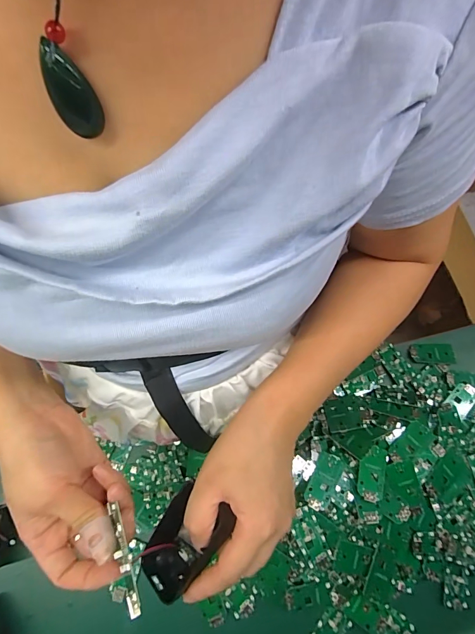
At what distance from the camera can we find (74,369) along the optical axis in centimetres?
31.5

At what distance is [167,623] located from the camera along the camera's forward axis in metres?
0.433

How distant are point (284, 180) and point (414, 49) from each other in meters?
0.063

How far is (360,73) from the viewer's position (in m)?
0.134

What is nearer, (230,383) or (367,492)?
(230,383)

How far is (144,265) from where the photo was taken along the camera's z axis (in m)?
0.179

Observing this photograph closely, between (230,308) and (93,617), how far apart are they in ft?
1.515

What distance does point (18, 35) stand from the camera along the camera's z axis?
11.9 cm

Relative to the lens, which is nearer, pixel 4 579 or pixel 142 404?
pixel 142 404

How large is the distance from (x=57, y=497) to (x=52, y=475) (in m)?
0.014

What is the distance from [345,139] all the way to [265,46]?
4.5 centimetres

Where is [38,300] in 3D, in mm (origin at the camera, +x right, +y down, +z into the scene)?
(-98, -8, 181)

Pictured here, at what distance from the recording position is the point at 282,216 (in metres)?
0.160

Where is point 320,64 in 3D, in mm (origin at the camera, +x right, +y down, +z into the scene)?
(30, -93, 132)

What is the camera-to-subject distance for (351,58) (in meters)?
0.133

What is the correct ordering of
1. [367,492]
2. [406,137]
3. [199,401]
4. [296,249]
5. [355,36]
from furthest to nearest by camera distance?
[367,492] → [199,401] → [296,249] → [406,137] → [355,36]

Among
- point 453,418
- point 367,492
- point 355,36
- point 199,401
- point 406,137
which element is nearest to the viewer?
point 355,36

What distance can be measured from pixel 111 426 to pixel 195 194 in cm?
28.1

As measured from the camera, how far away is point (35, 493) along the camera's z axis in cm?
23.0

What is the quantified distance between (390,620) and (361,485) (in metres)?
0.163

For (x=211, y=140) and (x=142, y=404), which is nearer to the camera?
(x=211, y=140)

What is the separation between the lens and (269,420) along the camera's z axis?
25.1cm

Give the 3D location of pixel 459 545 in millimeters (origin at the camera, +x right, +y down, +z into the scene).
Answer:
(264, 272, 428)
